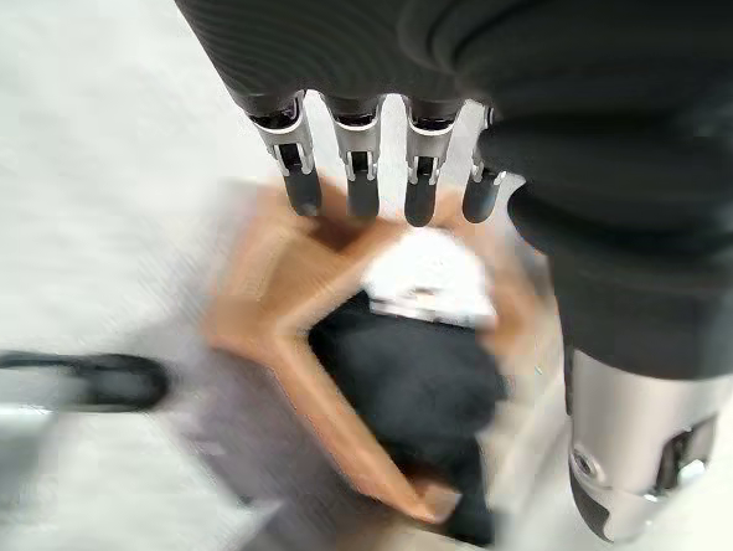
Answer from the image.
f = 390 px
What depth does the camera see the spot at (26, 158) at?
0.479 metres.
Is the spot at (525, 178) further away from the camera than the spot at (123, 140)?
No.
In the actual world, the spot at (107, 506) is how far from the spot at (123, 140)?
0.461 metres.
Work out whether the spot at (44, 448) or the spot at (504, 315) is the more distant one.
The spot at (504, 315).
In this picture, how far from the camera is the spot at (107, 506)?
0.460 metres.
